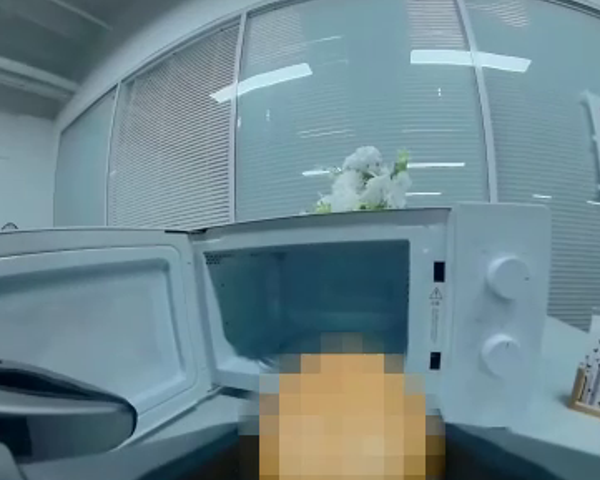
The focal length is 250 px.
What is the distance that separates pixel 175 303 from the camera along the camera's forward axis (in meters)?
0.316

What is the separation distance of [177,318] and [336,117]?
3.235ft

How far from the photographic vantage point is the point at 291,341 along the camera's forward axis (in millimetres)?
455

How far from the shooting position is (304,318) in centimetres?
57.6

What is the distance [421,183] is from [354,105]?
1.395 feet

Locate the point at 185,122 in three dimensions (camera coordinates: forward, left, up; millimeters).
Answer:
(1355, 629, 657)

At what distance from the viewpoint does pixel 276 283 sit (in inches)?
22.74

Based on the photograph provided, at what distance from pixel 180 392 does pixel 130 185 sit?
161.1cm

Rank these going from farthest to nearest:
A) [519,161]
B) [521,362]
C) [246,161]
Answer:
[246,161] > [519,161] > [521,362]

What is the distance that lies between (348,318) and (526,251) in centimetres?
41.6

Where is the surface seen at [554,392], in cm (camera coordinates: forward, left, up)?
(20.4, -36.8, -20.3)

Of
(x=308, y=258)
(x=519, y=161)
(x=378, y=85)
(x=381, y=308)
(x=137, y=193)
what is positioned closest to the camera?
(x=381, y=308)

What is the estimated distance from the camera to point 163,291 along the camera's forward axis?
1.031 feet

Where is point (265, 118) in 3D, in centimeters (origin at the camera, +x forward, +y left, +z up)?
(115.3, 16.6, 55.3)

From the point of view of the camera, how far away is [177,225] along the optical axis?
1324 millimetres

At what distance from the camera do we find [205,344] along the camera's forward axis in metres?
0.344

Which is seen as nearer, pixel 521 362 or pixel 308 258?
pixel 521 362

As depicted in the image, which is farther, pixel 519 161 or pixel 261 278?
pixel 519 161

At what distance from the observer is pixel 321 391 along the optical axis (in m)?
0.072

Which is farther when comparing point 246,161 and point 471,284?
point 246,161

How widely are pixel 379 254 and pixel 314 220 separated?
0.884 ft

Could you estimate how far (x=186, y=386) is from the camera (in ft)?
0.992

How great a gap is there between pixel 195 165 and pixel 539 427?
59.94 inches
